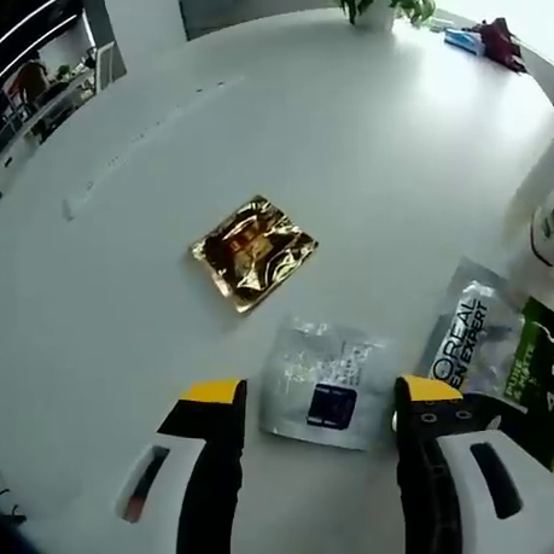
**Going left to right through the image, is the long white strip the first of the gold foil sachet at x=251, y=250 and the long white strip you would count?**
yes

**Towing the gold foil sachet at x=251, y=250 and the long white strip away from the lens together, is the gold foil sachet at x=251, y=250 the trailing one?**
yes

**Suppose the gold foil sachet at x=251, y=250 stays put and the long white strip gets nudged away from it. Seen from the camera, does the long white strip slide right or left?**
left

